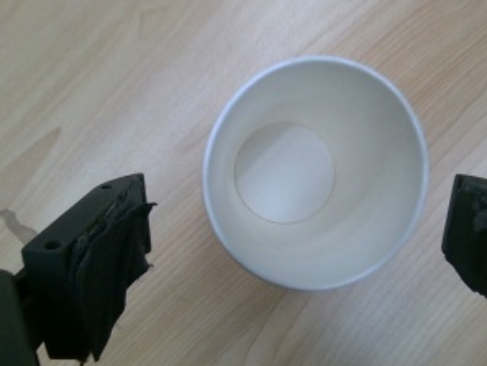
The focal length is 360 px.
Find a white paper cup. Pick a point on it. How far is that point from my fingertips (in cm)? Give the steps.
Where the fingertips would meet: at (292, 193), depth ≈ 11.2 cm
White paper cup: at (315, 166), depth ≈ 19.0 cm
Forward = object depth - fingertip depth = 19.0 - 11.2 = 7.8 cm
Right of the fingertips ≈ 1.9 cm
Down from the fingertips ≈ -1.3 cm
Distance = √(forward² + right² + down²) = √(7.8² + 1.9² + (-1.3)²) = 8.1 cm
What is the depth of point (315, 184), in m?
0.190
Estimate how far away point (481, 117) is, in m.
0.195
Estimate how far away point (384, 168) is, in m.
0.129
